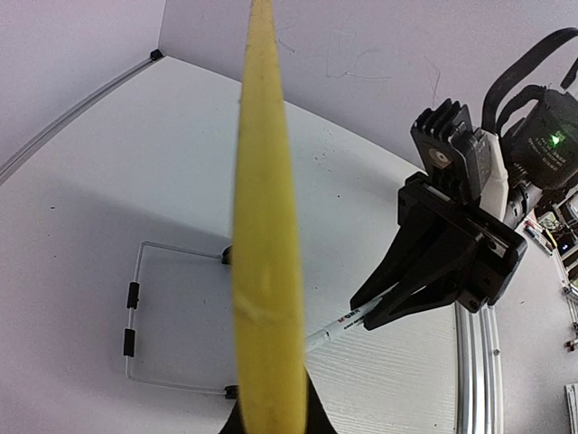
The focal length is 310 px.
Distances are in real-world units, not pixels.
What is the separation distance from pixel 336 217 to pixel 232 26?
47.7cm

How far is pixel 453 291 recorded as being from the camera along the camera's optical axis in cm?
18.8

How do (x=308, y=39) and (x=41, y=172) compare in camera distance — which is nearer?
(x=41, y=172)

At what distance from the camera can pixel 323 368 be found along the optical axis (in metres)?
0.32

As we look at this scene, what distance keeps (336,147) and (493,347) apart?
1.572 feet

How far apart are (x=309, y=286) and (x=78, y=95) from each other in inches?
20.63

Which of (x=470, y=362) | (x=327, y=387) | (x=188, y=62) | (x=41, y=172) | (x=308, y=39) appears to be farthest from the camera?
(x=188, y=62)

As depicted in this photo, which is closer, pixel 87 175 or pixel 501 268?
pixel 501 268

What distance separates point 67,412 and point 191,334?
0.518 feet

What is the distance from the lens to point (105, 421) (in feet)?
0.68

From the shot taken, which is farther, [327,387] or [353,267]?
[353,267]

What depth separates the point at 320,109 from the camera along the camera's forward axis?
677 millimetres

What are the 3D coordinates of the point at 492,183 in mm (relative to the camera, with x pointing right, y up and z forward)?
(126, 17, 154)

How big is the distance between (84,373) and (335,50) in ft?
2.23

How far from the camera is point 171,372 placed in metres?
0.26

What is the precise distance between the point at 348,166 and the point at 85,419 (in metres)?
0.56

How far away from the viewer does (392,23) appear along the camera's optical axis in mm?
514

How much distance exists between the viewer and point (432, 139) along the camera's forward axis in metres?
0.13

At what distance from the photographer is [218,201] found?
41.6cm

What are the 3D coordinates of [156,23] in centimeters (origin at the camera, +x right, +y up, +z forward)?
(-29.3, 44.0, 59.1)

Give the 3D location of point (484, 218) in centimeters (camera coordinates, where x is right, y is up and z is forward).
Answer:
(13.2, -0.4, 17.0)

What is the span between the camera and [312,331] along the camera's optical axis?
34.3cm

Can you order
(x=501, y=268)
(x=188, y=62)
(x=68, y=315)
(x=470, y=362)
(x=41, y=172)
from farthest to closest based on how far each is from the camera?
(x=188, y=62), (x=470, y=362), (x=41, y=172), (x=68, y=315), (x=501, y=268)
